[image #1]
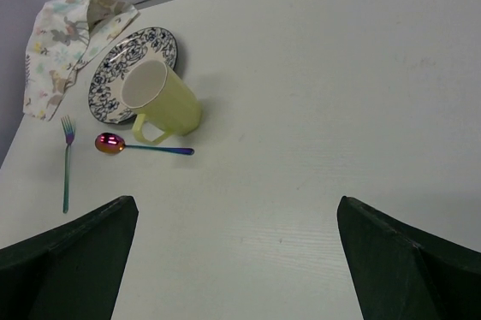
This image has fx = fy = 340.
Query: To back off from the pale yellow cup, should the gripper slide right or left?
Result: right
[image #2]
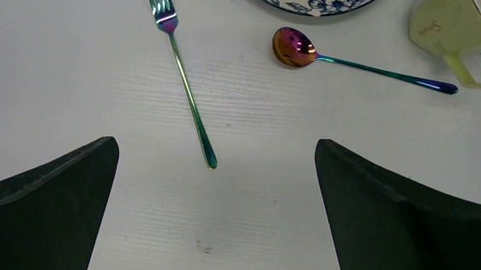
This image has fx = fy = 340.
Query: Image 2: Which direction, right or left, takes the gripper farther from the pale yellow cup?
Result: left
